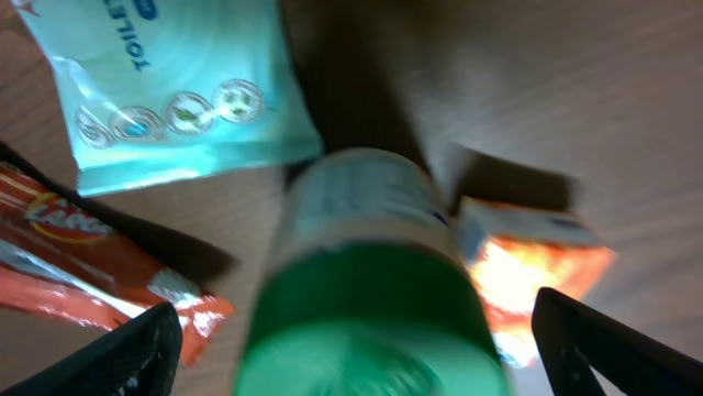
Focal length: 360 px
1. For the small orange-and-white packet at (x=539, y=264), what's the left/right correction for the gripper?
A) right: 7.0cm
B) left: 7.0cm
A)
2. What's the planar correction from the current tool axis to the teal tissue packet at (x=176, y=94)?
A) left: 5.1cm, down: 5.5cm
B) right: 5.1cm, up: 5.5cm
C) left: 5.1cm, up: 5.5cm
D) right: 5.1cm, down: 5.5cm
C)
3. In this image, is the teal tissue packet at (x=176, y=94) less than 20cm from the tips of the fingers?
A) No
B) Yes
B)
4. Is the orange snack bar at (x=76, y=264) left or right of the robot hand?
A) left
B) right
A)
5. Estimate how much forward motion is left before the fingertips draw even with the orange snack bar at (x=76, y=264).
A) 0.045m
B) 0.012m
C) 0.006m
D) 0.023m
A)
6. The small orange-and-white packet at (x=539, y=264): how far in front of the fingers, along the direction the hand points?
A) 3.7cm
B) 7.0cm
A)
